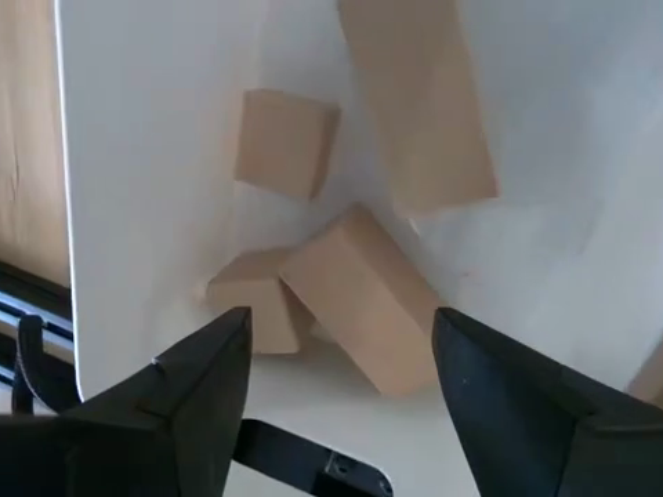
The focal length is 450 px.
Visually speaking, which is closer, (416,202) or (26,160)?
(416,202)

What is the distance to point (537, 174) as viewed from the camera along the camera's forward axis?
150mm

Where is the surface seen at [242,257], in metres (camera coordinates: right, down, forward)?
(-0.038, 0.004, 0.186)

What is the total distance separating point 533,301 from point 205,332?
12.7 centimetres

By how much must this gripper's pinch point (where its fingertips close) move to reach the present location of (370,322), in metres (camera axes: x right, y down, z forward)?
(0.009, 0.005, 0.042)

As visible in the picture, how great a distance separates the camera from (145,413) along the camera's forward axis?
57 millimetres

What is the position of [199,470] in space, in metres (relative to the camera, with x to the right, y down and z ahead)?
(-0.020, 0.034, 0.067)

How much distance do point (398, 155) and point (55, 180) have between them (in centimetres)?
16.8

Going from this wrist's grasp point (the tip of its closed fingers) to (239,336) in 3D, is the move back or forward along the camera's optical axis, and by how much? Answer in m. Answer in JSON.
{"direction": "back", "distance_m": 0.021}

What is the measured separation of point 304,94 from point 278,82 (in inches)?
0.42

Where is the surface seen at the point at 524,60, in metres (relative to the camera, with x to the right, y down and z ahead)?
(0.058, -0.057, 0.138)

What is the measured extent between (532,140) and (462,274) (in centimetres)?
5.3

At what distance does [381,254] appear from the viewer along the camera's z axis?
0.154m

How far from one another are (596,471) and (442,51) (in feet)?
0.324

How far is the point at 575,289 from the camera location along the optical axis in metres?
0.161

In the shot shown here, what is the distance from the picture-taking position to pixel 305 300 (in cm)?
15.4

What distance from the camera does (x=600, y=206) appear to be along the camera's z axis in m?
0.149

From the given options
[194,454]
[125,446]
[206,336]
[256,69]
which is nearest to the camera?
[125,446]

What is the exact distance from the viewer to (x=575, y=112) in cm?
14.0

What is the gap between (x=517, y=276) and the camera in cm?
16.5

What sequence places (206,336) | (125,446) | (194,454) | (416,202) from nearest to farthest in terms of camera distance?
(125,446) < (194,454) < (206,336) < (416,202)

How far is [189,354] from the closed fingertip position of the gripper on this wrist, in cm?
4.4

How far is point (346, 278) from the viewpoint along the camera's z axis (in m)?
0.148

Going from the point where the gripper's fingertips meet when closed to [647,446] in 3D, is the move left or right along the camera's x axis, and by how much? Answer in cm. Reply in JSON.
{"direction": "right", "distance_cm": 3.1}

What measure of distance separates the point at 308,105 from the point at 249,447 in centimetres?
14.6

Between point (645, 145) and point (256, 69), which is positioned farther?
point (256, 69)

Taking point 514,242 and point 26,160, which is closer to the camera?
point 514,242
